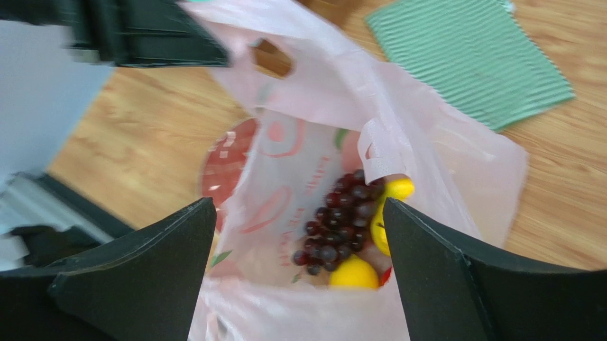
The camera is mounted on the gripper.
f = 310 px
**Question:** which one closer to camera, the surface at 423,264 or the surface at 344,144?
**Answer:** surface at 423,264

**Question:** Pick the nearer of the round yellow fruit seen at 354,273 and the surface at 383,22.
**Answer:** round yellow fruit seen at 354,273

**Question:** Quick one: depth of the surface at 133,192 (metres)? Round it.
**Answer:** 0.55

**Question:** How far away from the viewer does the surface at 422,61 sit (metres)? Round it.
**Answer:** 0.49

**Question:** What's the depth to the surface at 523,137 (metres)? Round it.
**Answer:** 0.43

**Question:** What's the camera's distance to the surface at 528,93 (metres)? Round it.
**Answer:** 0.43

**Question:** What is the Euclidean distance between the round yellow fruit seen at 354,273 and the surface at 423,264 (metres)? Round it.
**Answer:** 0.29

**Question:** If you stretched a string from the surface at 528,93 straight to the surface at 422,61, how long would it be (metres)? Round it.
**Answer:** 0.16

